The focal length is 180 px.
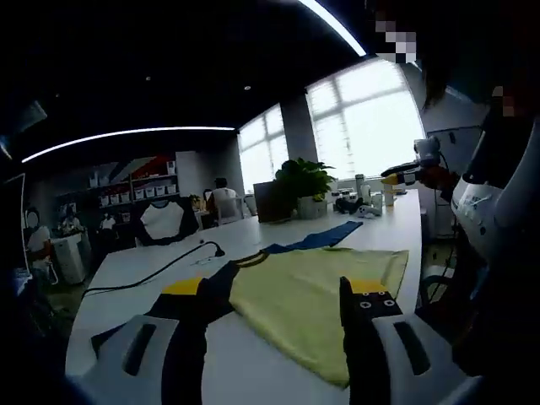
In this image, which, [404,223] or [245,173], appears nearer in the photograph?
[404,223]

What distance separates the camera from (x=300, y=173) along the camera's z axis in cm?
106.5

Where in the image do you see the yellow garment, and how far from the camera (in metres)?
(321, 291), 0.303 metres

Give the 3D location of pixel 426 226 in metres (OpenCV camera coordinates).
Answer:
(1.836, 0.318, 1.564)

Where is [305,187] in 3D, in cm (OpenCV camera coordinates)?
(18.0, -7.7, 105.3)

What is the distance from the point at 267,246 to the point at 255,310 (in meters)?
0.376

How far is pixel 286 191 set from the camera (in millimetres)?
1111

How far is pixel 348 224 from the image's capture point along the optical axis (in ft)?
2.454

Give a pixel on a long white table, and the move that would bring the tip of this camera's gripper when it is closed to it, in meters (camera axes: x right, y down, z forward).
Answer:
(143, 261), offset (-0.545, 0.205, 0.429)

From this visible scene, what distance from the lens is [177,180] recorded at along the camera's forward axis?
4.507 meters

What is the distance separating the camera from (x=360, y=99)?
208.5 cm

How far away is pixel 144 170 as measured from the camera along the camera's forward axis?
4.085m

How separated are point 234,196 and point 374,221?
2565 mm

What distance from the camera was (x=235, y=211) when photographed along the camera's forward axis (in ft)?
9.674

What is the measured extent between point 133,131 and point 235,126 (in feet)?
8.429

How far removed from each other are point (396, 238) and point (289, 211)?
77.9 centimetres

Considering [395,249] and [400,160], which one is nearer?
[395,249]

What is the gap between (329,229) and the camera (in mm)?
717

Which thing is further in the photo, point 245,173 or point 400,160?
point 245,173
